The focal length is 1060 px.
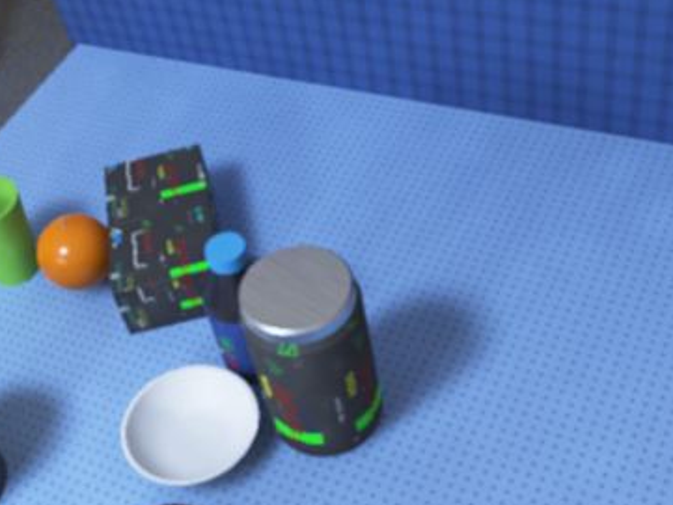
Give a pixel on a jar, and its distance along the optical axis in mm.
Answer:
(312,349), 699 mm

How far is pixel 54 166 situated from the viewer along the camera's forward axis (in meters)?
1.07

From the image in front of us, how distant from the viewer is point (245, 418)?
81.3 centimetres

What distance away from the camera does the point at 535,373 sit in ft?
2.70

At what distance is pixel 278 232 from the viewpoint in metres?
0.96

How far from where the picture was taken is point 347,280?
71.1cm

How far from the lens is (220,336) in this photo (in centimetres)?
81.4

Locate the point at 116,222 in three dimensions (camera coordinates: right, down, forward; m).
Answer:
(-0.193, -0.026, 0.918)

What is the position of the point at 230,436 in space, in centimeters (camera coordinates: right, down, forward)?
(-8.2, 14.2, 81.5)

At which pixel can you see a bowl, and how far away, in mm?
(189, 425), 827 mm

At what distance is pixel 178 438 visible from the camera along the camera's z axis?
82.0cm

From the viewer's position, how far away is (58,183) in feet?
3.46
